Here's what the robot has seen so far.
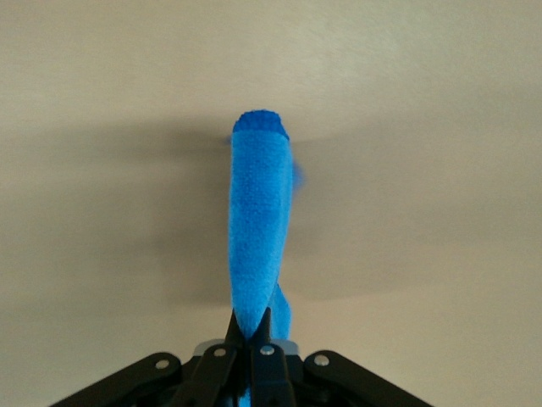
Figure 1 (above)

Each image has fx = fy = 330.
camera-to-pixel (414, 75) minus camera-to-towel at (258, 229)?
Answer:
9.5 cm, approximately.
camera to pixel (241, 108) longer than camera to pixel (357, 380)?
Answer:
Yes
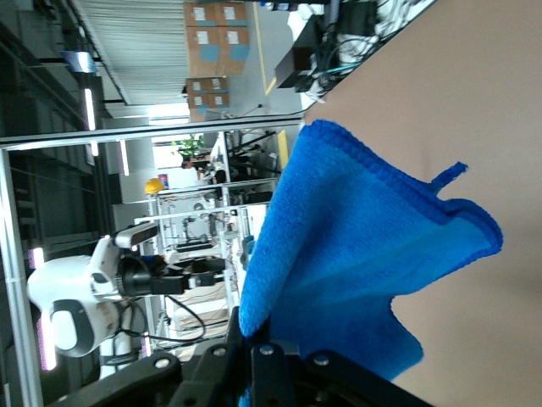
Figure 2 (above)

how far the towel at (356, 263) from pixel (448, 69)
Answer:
It's about 62.5 cm.
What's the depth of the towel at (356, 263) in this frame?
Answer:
Maybe 15.1 cm.
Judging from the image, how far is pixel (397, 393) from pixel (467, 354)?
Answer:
About 70.3 cm, straight-line.
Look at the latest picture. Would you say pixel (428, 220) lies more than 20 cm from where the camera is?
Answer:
No
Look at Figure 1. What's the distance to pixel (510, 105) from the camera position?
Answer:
Pixel (510, 105) sits about 24.9 cm away.
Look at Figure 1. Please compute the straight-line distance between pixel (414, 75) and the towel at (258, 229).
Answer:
It comes to 18.1 cm.
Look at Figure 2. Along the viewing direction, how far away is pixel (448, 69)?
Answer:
Looks like 62.1 cm.
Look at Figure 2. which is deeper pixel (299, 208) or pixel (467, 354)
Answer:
My answer is pixel (467, 354).
